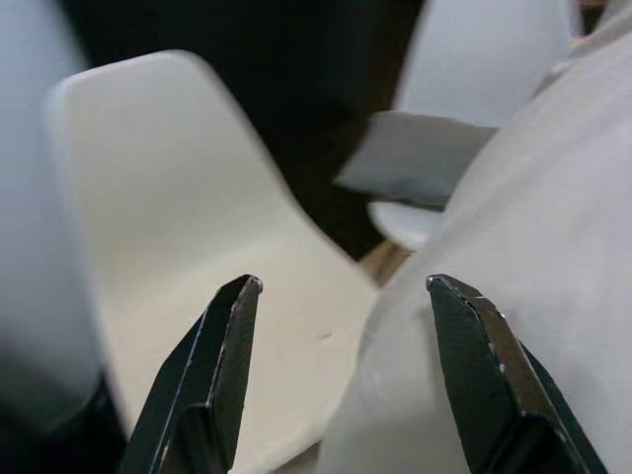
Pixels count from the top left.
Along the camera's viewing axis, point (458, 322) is 9.2 centimeters out.
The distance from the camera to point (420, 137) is 85.8 centimeters.
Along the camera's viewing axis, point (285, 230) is 76.1 centimeters out.
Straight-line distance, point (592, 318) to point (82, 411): 104.5 centimeters.
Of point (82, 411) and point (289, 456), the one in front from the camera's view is point (289, 456).
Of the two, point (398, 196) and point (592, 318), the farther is point (398, 196).
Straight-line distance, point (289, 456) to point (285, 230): 39.3 centimeters.
